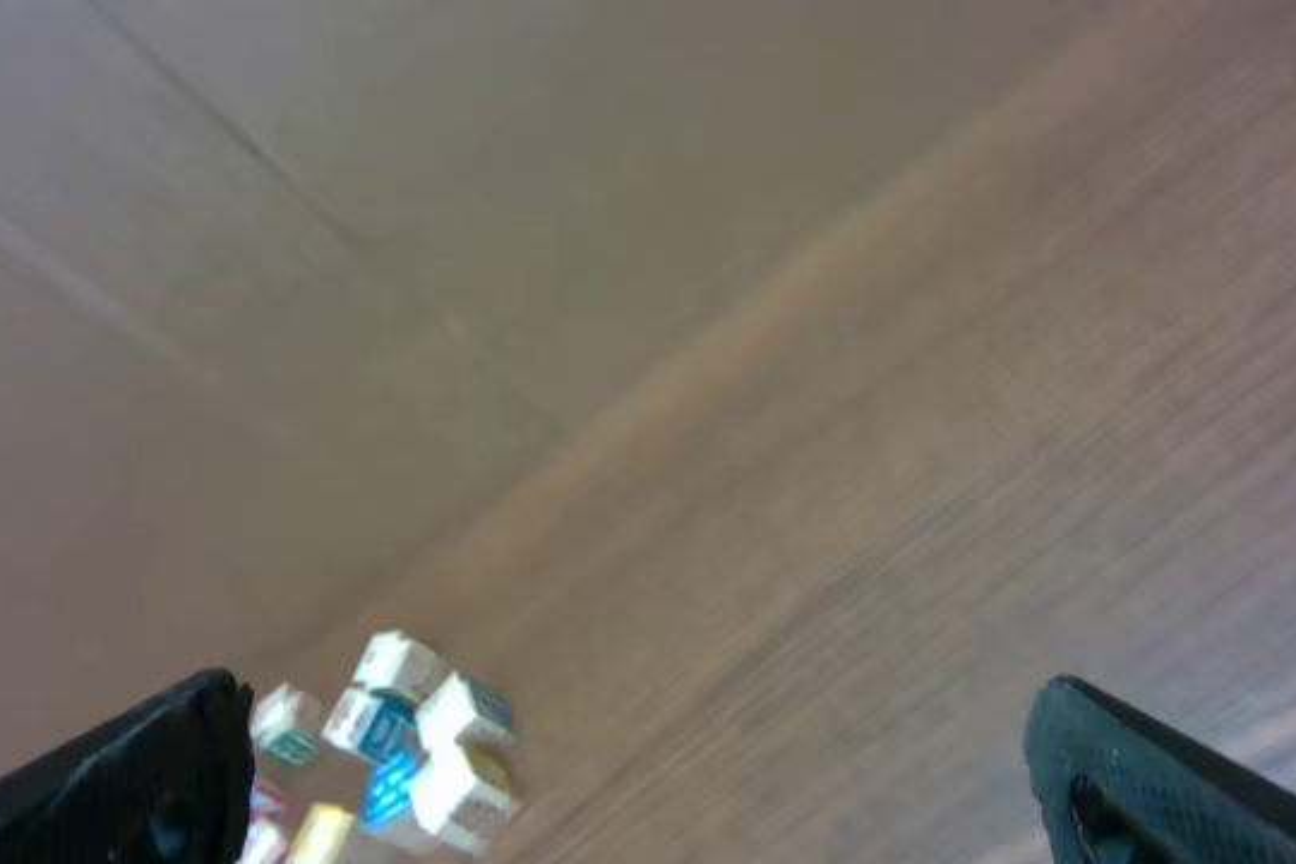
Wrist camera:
Would you mind estimating how wide the cube @ [464, 716] is (centimetres)?
~3 cm

How far does the cube @ [464, 716] extend at its longest (centimetres)?
~4 cm

